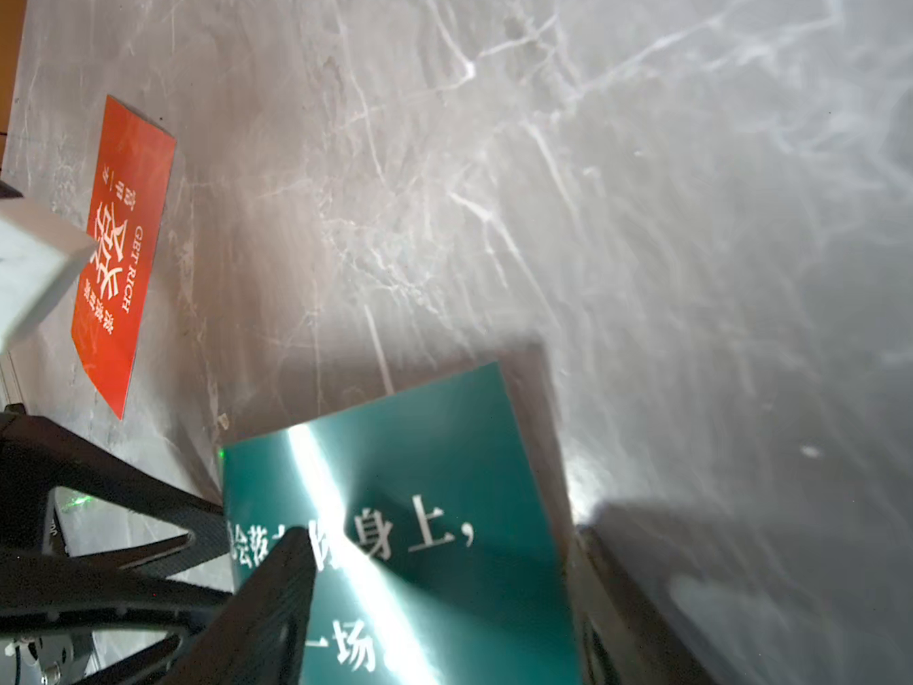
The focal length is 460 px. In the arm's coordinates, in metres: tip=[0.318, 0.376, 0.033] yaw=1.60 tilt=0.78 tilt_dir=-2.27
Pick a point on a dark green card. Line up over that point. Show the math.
Dark green card: pixel (440, 608)
Spot straight below the gripper: (484, 520)
Error right in the image ≈ -0.012 m
Error up in the image ≈ -0.023 m
Image right, in the arm's axes = (cos(yaw), sin(yaw)) = (cos(1.60), sin(1.60)) = (-0.029, 1.000)
Image up, in the arm's axes = (-sin(yaw), cos(yaw)) = (-1.000, -0.029)
Move = error right * image right + error up * image up = -0.012 * (-0.029, 1.000) + (-0.023) * (-1.000, -0.029) = (0.023, -0.011) m
Target = tip + move = (0.318, 0.376) + (0.023, -0.011) = (0.341, 0.365) m
Distance to move = sqrt(0.023^2 + (-0.011)^2) = 0.025 m
Lined up already (within 0.02 m)? 0.025 >= 0.02, so no
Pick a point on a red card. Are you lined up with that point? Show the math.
Red card: pixel (136, 149)
Spot straight below the gripper: (484, 520)
Error right in the image ≈ -0.203 m
Error up in the image ≈ 0.120 m
Image right, in the arm's axes = (cos(yaw), sin(yaw)) = (cos(1.60), sin(1.60)) = (-0.029, 1.000)
Image up, in the arm's axes = (-sin(yaw), cos(yaw)) = (-1.000, -0.029)
Move = error right * image right + error up * image up = -0.203 * (-0.029, 1.000) + 0.120 * (-1.000, -0.029) = (-0.114, -0.206) m
Target = tip + move = (0.318, 0.376) + (-0.114, -0.206) = (0.204, 0.170) m
Distance to move = sqrt((-0.114)^2 + (-0.206)^2) = 0.235 m
Lined up (within 0.02 m)? 0.235 >= 0.02, so no
